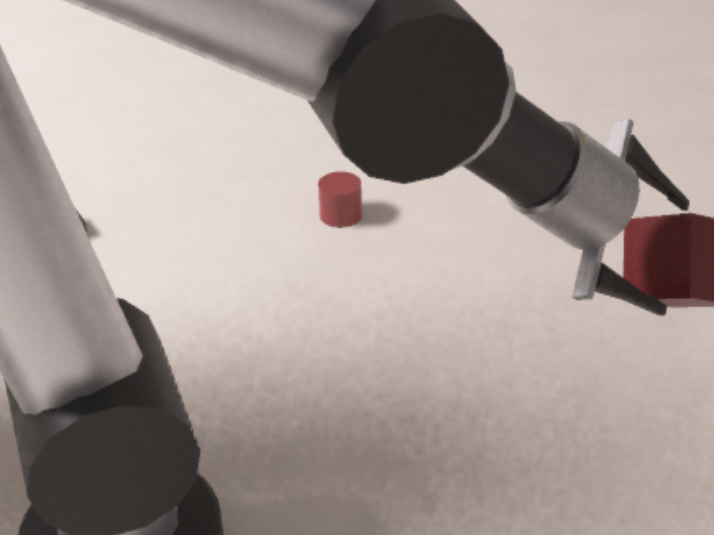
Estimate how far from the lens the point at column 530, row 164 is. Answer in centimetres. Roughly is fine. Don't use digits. eighty-one centimetres
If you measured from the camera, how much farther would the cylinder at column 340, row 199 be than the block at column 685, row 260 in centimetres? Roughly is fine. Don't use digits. thirty-one centimetres
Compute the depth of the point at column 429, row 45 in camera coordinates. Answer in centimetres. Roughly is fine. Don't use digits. seventy centimetres
